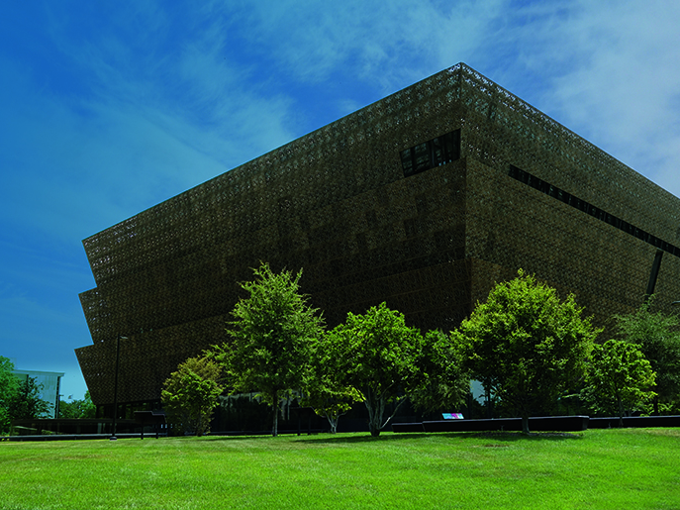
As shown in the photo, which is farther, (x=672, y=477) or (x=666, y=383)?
(x=666, y=383)

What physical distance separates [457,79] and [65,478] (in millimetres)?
48022

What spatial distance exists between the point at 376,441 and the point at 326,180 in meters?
41.6

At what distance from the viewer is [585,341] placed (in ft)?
109

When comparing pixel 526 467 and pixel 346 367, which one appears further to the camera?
pixel 346 367

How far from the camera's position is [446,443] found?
91.2 ft

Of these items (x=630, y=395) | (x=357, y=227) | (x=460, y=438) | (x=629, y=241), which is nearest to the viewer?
(x=460, y=438)

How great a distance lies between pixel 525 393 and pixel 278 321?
16.8m

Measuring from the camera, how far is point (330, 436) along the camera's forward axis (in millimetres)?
37963

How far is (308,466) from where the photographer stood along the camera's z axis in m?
19.1

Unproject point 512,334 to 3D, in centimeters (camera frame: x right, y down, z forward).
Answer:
(944, 434, 3195)

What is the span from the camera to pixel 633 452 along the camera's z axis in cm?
2466

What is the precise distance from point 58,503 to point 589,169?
233 ft

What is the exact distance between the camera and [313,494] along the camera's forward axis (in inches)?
581

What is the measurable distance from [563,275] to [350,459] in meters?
51.8

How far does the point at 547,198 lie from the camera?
2499 inches

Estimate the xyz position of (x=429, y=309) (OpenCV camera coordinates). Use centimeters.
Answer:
(857, 523, 5622)

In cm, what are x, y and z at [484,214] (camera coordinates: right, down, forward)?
(1380, -387, 5570)

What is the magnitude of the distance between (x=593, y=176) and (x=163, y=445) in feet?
201

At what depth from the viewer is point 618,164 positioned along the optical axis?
3031 inches

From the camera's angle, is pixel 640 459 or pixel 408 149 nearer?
pixel 640 459

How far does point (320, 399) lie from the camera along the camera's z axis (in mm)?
40355

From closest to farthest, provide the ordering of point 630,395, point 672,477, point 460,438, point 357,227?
1. point 672,477
2. point 460,438
3. point 630,395
4. point 357,227
